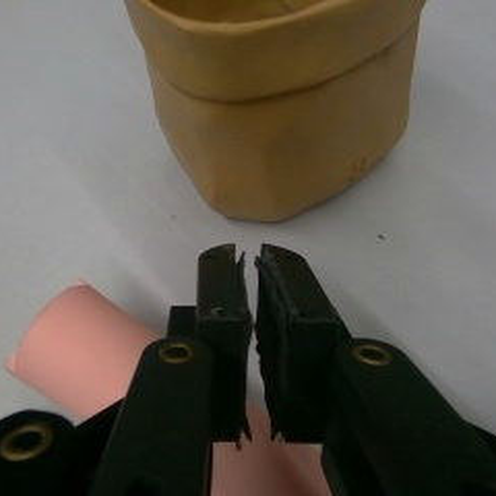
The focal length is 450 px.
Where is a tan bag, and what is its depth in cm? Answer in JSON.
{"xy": [275, 114], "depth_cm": 11.1}
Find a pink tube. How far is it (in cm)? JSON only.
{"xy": [75, 346], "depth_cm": 11.0}
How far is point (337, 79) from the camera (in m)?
0.107
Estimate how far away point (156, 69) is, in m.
0.115
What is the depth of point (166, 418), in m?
0.056
